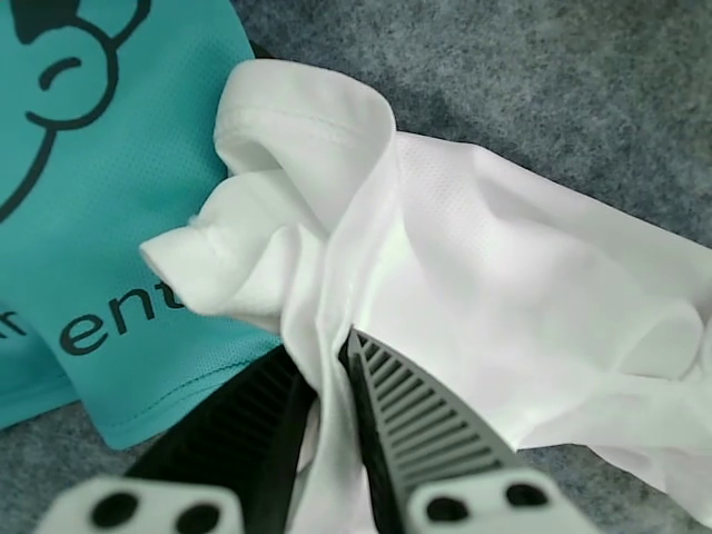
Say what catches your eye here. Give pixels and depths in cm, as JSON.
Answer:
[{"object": "teal printed shirt", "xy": [101, 200], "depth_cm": 12.8}, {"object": "white shirt", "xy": [501, 256], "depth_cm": 15.7}]

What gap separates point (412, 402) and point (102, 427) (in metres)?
0.118

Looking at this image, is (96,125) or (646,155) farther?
(646,155)

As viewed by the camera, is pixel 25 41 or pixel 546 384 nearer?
pixel 25 41

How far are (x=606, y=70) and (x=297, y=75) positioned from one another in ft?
0.348

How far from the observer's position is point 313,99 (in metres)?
0.134

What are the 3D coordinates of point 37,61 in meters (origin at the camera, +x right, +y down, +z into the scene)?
(-0.072, -0.046, 0.117)

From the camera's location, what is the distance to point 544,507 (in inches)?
2.86

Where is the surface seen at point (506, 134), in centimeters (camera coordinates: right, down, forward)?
(5.5, -4.4, 17.5)

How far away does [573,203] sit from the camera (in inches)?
6.30

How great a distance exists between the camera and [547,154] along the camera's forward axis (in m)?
0.178

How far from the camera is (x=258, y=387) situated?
0.105 meters

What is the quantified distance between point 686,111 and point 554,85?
0.158 feet

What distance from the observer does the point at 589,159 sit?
0.179 metres

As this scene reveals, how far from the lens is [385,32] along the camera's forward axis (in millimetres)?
159

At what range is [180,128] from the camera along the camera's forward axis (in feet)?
0.437

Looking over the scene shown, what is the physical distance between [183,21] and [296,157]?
43mm

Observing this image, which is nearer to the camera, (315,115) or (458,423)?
(458,423)
